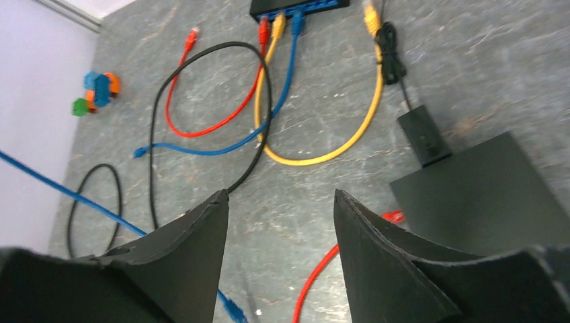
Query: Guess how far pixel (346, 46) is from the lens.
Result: Close to 34.1 cm.
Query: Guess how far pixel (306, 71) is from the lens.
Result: Close to 36.6 cm.
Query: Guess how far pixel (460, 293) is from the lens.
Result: Close to 4.8 cm.
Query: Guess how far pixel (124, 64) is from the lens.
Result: Close to 64.7 cm.
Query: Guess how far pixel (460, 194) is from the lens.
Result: Close to 22.8 cm.
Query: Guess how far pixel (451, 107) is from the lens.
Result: Close to 26.7 cm.
